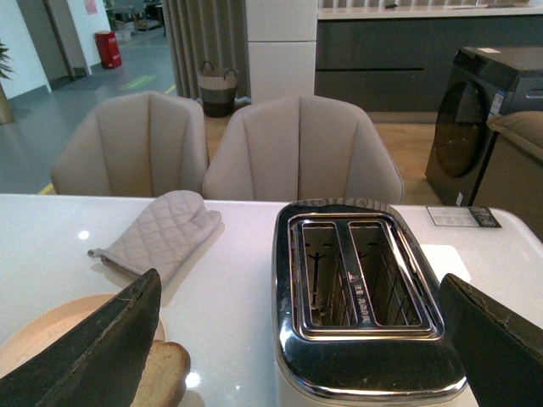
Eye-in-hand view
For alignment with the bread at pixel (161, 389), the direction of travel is left.
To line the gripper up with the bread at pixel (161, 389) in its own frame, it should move 4.9 inches left and 10.9 inches down.
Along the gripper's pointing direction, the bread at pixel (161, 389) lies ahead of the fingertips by 5.3 inches.
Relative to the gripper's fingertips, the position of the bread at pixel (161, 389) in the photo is lower.
